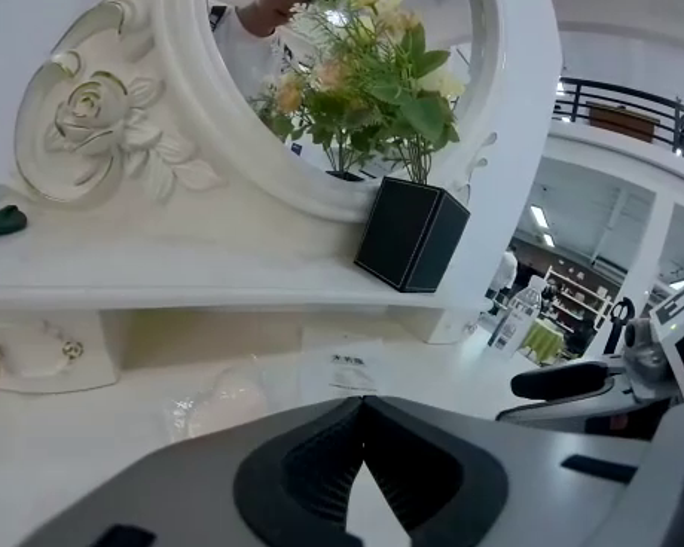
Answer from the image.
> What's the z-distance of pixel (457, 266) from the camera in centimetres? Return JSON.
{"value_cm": 51.2}
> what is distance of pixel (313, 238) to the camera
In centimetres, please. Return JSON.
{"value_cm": 28.2}
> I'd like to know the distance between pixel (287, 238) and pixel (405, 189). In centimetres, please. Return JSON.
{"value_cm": 14.8}
